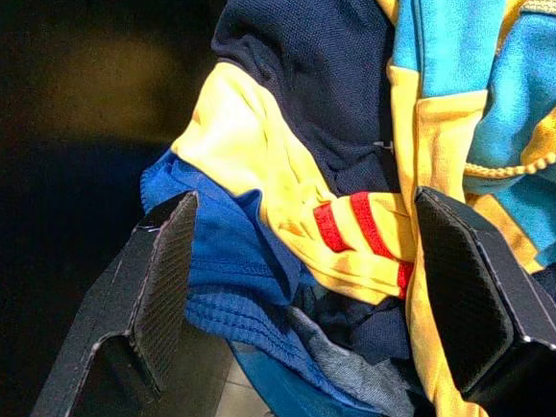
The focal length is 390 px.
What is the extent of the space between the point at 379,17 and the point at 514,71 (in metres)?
0.065

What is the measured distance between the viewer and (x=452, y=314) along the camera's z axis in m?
0.086

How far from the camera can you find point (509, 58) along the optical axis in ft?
0.488

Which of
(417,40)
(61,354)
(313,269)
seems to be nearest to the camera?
(61,354)

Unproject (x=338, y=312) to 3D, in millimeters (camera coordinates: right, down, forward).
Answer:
(35, 60, 228)

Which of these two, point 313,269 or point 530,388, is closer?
point 530,388

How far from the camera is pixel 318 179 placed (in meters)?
0.216

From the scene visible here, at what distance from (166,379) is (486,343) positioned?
0.062 metres

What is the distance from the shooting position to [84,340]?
0.067m

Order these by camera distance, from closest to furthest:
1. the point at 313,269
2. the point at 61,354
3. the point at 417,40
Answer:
the point at 61,354
the point at 417,40
the point at 313,269

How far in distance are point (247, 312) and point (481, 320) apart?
0.405ft

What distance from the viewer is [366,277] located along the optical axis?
0.214m

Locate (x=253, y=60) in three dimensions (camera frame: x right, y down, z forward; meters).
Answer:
(-0.013, -0.077, 0.202)

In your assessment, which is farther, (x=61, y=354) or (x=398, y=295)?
(x=398, y=295)

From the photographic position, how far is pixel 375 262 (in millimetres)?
211

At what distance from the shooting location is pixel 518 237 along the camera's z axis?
0.558 ft

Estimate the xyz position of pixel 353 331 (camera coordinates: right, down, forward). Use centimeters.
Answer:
(4.2, 6.8, 21.8)

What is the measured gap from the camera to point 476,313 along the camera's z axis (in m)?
0.076

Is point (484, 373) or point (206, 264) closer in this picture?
point (484, 373)

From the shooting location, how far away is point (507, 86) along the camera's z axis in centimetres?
15.1

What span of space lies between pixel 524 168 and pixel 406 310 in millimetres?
93

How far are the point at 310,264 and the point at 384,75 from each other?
0.104 meters
